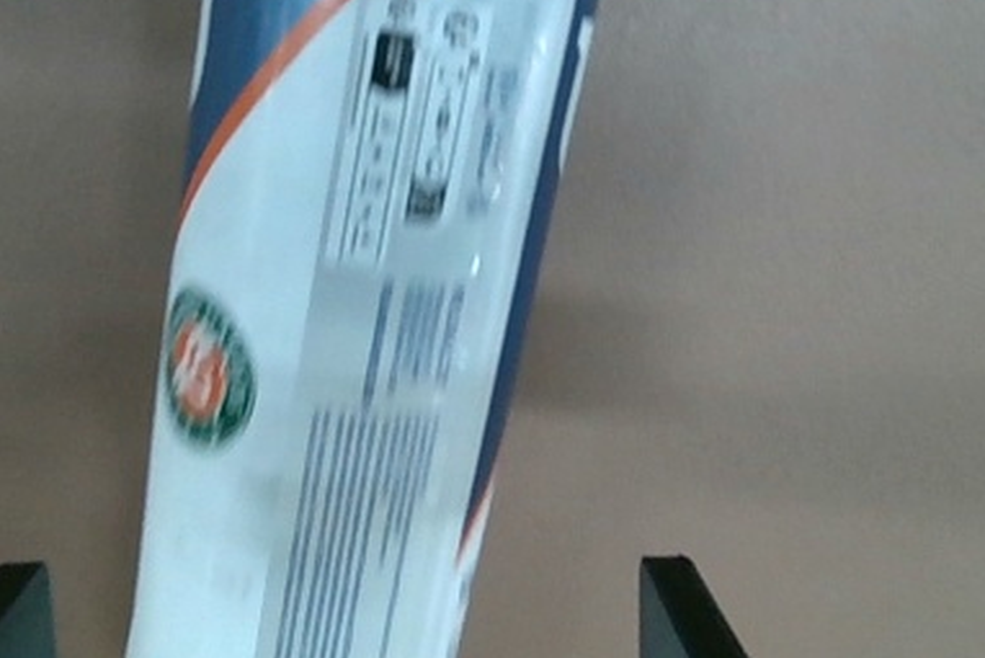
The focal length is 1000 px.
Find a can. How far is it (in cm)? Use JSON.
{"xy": [398, 3], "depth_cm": 14.3}
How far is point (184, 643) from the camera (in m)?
0.172
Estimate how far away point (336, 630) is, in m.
0.166
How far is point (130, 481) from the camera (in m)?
0.254
